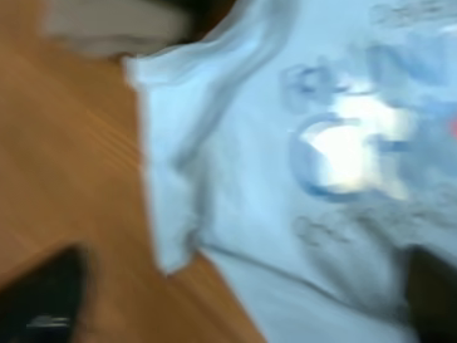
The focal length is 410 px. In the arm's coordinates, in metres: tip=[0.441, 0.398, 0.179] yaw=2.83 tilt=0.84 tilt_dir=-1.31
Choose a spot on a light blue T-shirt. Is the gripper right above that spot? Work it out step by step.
Light blue T-shirt: at (404, 108)
Going straight down, the gripper lands at: (398, 237)
Gap right in the image: about 0.011 m
Gap up in the image: about 0.078 m
Image right, in the arm's axes = (cos(yaw), sin(yaw)) = (cos(2.83), sin(2.83)) = (-0.952, 0.307)
Image up, in the arm's axes = (-sin(yaw), cos(yaw)) = (-0.307, -0.952)
Move = gap right * image right + gap up * image up = 0.011 * (-0.952, 0.307) + 0.078 * (-0.307, -0.952) = (-0.034, -0.071) m
Goal = tip + move = (0.441, 0.398) + (-0.034, -0.071) = (0.407, 0.327) m
Length of the move = sqrt((-0.034)^2 + (-0.071)^2) = 0.079 m
Lined up (within 0.02 m)? 0.079 >= 0.02, so no
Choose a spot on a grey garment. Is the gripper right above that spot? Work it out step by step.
Grey garment: at (106, 20)
Going straight down, the gripper lands at: (398, 237)
Gap right in the image: about -0.230 m
Gap up in the image: about 0.181 m
Image right, in the arm's axes = (cos(yaw), sin(yaw)) = (cos(2.83), sin(2.83)) = (-0.952, 0.307)
Image up, in the arm's axes = (-sin(yaw), cos(yaw)) = (-0.307, -0.952)
Move = gap right * image right + gap up * image up = -0.230 * (-0.952, 0.307) + 0.181 * (-0.307, -0.952) = (0.163, -0.243) m
Goal = tip + move = (0.441, 0.398) + (0.163, -0.243) = (0.604, 0.155) m
Length of the move = sqrt(0.163^2 + (-0.243)^2) = 0.293 m
Lined up (within 0.02 m)? 0.293 >= 0.02, so no
